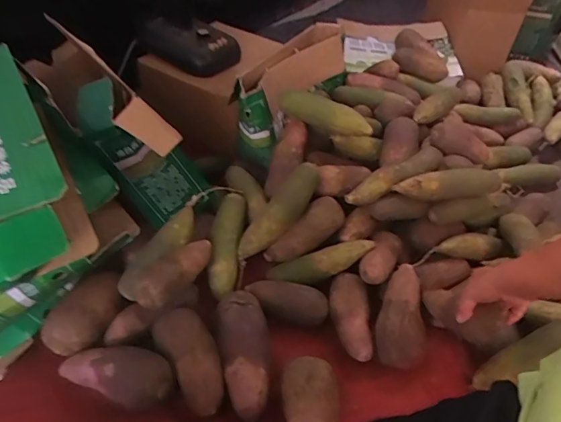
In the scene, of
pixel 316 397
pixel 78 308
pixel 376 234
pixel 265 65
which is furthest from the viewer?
pixel 265 65

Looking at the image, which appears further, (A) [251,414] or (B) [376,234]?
(B) [376,234]

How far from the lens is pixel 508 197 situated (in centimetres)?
99.9

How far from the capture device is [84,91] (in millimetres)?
699

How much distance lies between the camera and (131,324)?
0.739 m

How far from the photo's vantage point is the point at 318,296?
0.793 metres

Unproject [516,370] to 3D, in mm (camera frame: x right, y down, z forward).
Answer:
(355, 240, 668)

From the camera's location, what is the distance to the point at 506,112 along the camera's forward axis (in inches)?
49.49

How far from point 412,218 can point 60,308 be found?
64.3 cm

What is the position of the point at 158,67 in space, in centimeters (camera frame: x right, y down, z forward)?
(-30.2, -35.5, 110.0)

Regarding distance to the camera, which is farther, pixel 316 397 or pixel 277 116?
pixel 277 116

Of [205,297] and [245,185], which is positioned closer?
[205,297]

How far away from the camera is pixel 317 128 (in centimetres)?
92.7

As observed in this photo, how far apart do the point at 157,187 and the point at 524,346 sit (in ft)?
2.167

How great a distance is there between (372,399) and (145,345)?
36.9cm

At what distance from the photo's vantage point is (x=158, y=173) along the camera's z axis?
2.532 ft

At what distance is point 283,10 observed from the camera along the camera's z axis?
179.2 centimetres

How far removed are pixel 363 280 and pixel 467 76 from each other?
0.866m

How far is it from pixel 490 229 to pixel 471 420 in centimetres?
69.5

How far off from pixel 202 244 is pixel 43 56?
2.279 ft

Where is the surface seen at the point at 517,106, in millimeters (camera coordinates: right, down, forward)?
(687, -302, 1285)

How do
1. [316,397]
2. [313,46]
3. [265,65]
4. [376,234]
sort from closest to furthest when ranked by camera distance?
[316,397], [376,234], [265,65], [313,46]

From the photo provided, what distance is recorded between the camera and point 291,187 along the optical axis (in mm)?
811
